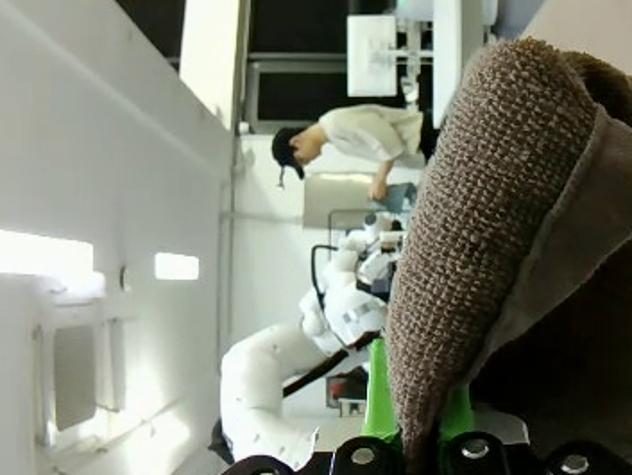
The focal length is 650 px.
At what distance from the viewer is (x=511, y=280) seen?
0.353 feet

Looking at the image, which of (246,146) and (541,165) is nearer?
(541,165)

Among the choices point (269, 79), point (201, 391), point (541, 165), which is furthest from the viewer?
point (269, 79)

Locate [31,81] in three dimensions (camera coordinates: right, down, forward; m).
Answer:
(-1.289, -0.665, 2.699)

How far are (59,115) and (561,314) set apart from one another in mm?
3193

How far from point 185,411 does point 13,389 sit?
2167mm

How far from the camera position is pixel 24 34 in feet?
8.558

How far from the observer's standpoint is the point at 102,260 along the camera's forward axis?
3.456 m

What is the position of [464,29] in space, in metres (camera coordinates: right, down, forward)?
(0.457, -0.646, 1.936)

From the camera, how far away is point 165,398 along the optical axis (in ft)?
13.998

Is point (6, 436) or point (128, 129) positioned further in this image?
point (128, 129)

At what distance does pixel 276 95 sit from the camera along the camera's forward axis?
5745 millimetres

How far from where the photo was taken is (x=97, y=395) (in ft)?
10.815

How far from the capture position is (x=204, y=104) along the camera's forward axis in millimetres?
5439

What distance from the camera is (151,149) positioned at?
13.710ft

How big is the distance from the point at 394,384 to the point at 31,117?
9.706 ft

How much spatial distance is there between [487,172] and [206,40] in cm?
580.1

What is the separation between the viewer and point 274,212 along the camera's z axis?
18.667 feet

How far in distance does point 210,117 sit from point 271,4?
122.7cm

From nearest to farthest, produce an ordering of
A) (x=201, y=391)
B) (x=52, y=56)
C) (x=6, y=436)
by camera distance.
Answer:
1. (x=6, y=436)
2. (x=52, y=56)
3. (x=201, y=391)

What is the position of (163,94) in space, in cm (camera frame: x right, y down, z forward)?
(-106.9, -97.2, 440.3)

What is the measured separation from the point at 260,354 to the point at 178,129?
3736 millimetres

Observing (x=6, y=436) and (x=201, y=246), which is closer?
(x=6, y=436)
